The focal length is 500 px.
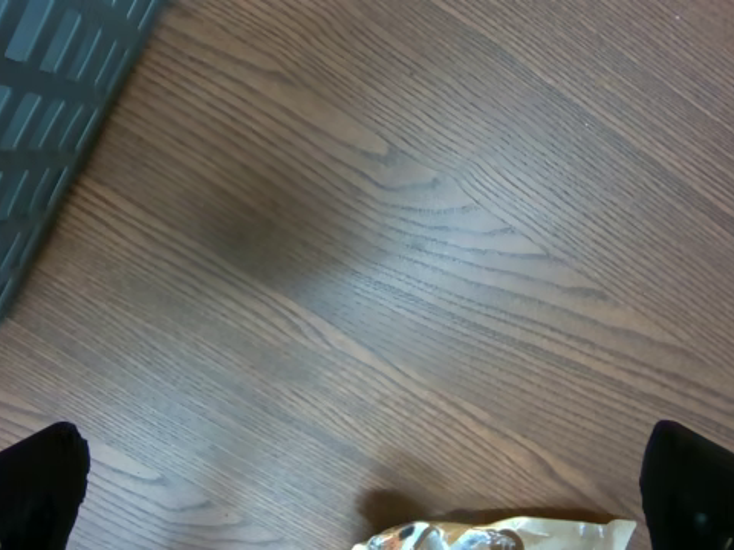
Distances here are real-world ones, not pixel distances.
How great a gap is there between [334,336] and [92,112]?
0.661ft

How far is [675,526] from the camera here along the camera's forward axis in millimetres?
87

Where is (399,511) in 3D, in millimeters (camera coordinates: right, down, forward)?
(24, 179, 375)

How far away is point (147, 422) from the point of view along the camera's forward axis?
34.8cm

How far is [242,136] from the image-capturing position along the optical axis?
12.53 inches

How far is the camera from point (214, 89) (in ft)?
1.023

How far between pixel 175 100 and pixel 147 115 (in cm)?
2.0

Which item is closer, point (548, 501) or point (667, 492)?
point (667, 492)

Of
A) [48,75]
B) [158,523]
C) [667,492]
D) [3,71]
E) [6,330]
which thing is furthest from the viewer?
[158,523]

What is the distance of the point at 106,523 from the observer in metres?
0.360

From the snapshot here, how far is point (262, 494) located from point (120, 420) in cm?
11.6

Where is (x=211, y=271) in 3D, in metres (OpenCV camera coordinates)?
(-0.105, -0.003, 0.332)

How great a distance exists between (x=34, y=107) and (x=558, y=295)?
32.6 centimetres

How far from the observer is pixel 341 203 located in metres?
0.331

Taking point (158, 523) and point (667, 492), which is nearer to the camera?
point (667, 492)

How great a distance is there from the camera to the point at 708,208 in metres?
0.350

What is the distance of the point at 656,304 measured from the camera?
0.360 metres

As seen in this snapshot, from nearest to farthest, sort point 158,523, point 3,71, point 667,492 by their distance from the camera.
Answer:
point 667,492
point 3,71
point 158,523

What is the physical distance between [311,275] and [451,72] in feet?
0.529

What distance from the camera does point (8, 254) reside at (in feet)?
0.880

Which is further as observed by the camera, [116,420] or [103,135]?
[116,420]

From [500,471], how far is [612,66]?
0.968 feet

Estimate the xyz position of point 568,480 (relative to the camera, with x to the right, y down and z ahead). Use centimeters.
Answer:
(15.3, 15.7, 38.1)
